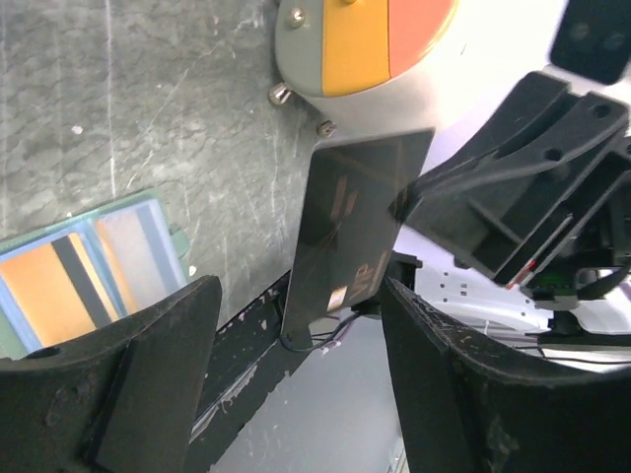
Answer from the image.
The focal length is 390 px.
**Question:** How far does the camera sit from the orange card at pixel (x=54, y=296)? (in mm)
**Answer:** About 272 mm.

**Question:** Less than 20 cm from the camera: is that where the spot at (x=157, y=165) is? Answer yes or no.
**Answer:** No

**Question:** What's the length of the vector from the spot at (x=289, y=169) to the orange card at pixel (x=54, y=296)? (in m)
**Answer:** 0.339 m

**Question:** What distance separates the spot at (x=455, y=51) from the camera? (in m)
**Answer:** It's 0.416 m away.

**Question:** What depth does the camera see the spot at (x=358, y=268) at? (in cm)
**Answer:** 17.4 cm, roughly.

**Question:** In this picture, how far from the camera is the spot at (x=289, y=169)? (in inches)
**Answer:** Roughly 21.4 in.

